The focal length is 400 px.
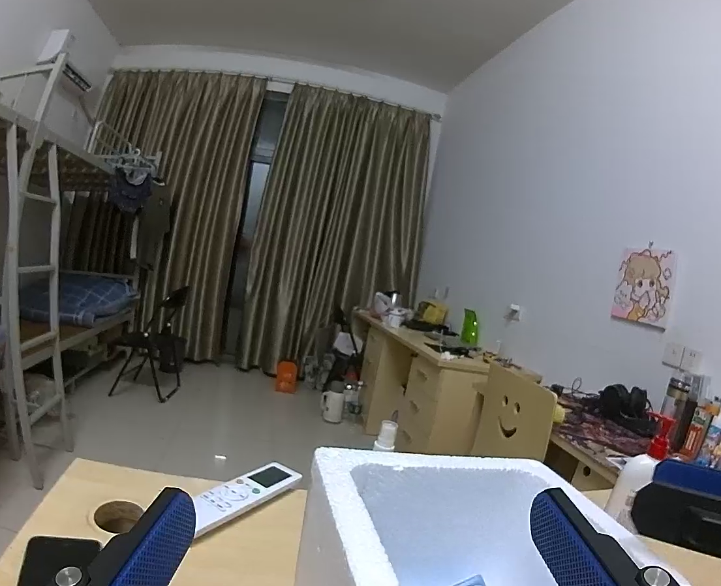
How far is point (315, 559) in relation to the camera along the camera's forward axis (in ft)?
0.57

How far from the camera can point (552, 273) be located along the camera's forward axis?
1.88 meters

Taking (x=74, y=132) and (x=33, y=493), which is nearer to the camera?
(x=33, y=493)

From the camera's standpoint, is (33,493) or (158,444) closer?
(33,493)

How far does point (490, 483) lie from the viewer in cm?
24.4

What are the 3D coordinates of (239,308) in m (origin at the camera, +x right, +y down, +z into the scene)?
(-1.115, 0.118, 3.598)

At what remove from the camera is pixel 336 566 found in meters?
0.14

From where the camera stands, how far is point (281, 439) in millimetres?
2206

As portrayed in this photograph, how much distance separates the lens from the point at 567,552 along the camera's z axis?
69 millimetres

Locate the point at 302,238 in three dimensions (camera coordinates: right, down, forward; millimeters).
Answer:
(-505, -488, 3509)

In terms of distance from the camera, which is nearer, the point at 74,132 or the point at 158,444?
the point at 158,444

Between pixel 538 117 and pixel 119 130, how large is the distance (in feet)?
11.32

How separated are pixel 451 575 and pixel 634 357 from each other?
141.4 centimetres

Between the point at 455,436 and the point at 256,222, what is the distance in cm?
268.0

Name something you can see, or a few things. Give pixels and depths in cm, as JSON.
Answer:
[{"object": "white remote", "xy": [247, 496], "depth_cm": 38.0}]

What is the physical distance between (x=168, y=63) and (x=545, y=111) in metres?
3.31

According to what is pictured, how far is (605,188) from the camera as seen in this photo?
5.152 ft

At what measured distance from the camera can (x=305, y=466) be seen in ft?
6.35
